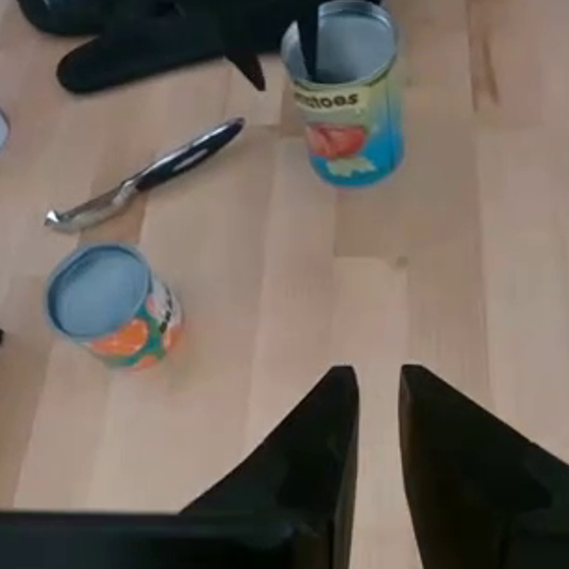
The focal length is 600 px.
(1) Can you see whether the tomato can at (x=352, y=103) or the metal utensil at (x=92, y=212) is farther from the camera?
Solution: That's the metal utensil.
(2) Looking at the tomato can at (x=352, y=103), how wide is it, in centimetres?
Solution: Looks like 6 centimetres.
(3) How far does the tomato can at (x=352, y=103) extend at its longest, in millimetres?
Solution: close to 113 millimetres
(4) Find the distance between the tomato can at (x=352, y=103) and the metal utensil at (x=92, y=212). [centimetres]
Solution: It's about 21 centimetres.
